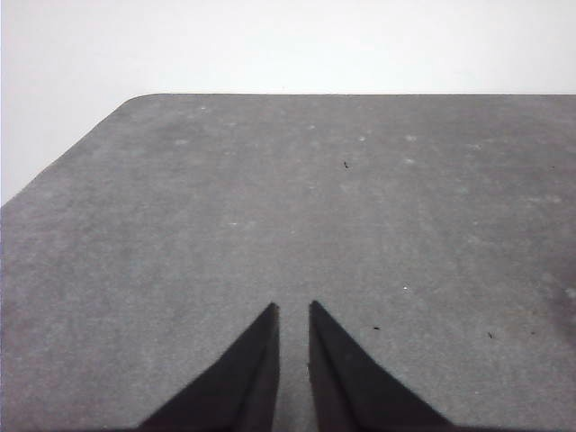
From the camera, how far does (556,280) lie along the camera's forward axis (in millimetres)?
309

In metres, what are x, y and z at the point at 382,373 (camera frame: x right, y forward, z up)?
(0.018, 0.082, -0.032)

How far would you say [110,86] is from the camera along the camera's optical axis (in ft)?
2.28

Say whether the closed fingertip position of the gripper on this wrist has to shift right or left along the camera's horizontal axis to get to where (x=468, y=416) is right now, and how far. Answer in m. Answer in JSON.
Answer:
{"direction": "right", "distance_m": 0.091}

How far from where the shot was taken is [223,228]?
1.202 feet

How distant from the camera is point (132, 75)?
2.247 ft

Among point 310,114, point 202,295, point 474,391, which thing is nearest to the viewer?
point 474,391

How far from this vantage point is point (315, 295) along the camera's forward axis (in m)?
0.29

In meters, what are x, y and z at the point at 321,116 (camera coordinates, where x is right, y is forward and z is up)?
(0.040, 0.615, 0.151)

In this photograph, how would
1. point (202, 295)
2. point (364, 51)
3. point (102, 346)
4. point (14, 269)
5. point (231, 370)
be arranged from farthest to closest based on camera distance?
point (364, 51) → point (14, 269) → point (202, 295) → point (102, 346) → point (231, 370)

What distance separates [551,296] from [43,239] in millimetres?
405

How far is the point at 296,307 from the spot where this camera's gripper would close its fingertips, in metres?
0.17

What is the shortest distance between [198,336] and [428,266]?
18.1cm

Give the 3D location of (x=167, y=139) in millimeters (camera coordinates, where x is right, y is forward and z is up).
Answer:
(-168, 541, 102)

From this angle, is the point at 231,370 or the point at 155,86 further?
the point at 155,86

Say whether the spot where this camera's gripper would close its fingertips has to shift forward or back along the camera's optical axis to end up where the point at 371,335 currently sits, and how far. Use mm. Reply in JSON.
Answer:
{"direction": "forward", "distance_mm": 141}

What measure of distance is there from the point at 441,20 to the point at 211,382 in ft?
2.30

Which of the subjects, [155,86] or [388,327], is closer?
[388,327]

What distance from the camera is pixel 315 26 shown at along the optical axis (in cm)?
64.8

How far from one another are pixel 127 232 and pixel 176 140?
0.691 feet

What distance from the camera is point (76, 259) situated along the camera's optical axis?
1.080 ft

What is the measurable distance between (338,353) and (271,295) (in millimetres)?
209

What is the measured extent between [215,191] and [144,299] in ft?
0.52

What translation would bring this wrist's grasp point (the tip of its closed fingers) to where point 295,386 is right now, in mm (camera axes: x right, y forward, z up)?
(-1, 110, -67)

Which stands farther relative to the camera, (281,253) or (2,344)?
(281,253)

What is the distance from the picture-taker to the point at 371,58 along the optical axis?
2.209ft

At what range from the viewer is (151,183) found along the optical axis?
17.25 inches
